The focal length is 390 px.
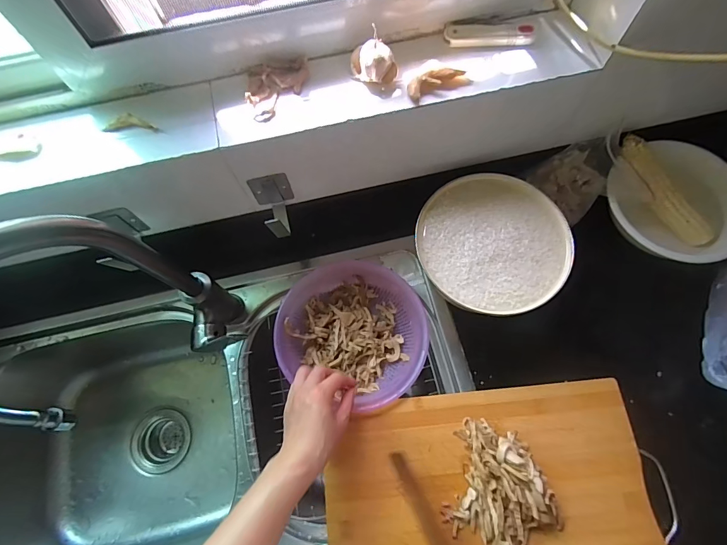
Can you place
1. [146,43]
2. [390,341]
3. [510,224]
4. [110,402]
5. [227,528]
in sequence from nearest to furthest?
[227,528] → [146,43] → [510,224] → [390,341] → [110,402]

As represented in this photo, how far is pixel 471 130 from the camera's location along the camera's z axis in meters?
0.542

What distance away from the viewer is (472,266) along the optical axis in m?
0.506

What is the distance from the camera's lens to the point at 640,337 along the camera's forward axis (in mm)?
552

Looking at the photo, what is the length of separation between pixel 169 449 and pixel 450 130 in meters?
0.772

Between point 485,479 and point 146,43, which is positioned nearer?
point 146,43

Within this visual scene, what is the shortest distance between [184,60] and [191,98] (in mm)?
47

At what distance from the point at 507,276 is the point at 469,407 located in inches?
7.14

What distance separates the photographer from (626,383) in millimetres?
541

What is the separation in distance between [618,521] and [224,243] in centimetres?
65.2

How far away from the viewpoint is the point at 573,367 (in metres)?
0.563

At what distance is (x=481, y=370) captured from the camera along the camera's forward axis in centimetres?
55.0

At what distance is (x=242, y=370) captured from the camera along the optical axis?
575mm

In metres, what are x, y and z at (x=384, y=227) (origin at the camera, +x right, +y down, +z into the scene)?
(0.041, -0.088, 0.758)

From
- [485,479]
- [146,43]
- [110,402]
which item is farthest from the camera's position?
[110,402]

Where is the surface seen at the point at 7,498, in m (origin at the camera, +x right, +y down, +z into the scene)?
(-0.543, 0.345, 0.593)

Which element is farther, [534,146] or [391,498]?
[534,146]

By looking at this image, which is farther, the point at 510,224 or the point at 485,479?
the point at 510,224

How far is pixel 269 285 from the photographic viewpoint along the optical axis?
61.3cm

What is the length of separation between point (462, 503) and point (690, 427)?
32.9 centimetres

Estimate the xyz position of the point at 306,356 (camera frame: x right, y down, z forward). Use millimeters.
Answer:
(-85, 125, 579)

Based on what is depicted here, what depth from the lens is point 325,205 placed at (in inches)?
27.29

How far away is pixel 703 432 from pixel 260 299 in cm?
64.3
